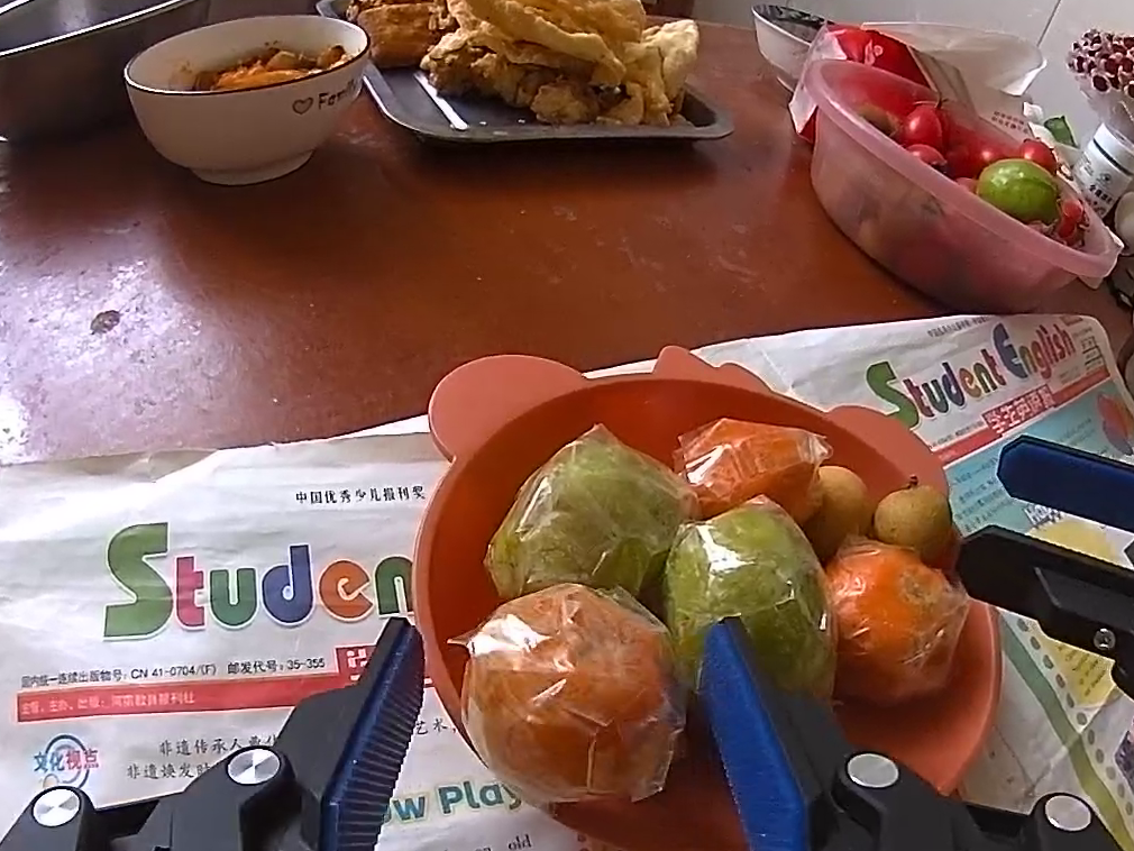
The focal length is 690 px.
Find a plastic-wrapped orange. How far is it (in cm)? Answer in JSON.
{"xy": [569, 694], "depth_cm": 10.5}
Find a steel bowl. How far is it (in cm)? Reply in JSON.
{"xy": [39, 65], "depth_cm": 22.2}
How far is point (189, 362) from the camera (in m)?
0.205
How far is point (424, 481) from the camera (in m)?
0.188
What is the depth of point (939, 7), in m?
0.672
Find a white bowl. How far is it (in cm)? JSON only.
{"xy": [238, 136], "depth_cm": 23.6}
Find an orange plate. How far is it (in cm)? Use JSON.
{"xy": [501, 415], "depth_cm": 17.6}
